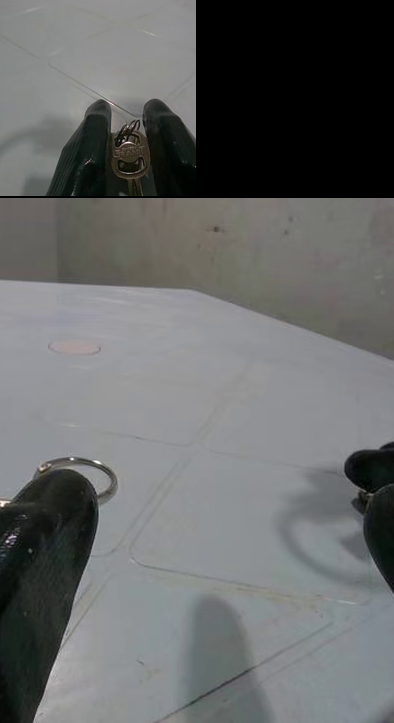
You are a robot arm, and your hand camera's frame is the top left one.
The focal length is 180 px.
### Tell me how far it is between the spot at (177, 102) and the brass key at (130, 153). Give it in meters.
Around 0.059m

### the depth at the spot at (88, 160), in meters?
Around 0.060m

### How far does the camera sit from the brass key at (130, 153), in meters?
Around 0.086m

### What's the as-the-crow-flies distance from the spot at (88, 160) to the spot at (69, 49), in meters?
Around 0.134m

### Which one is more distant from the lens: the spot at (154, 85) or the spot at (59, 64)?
The spot at (59, 64)

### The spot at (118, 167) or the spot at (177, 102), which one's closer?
The spot at (118, 167)

